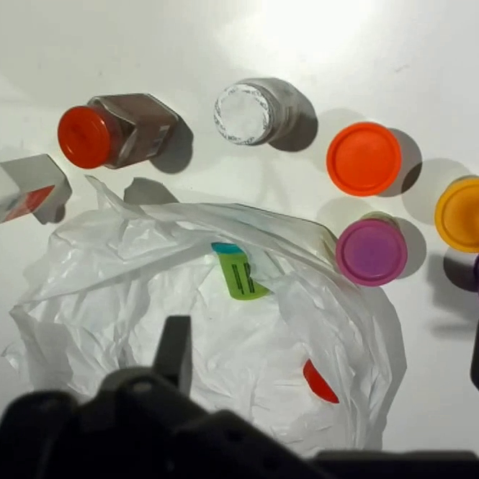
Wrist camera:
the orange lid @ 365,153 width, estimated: 5.1cm.
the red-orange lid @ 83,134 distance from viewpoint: 37.0cm.
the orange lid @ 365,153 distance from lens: 37.1cm.
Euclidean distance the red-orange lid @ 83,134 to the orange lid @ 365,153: 19.8cm.
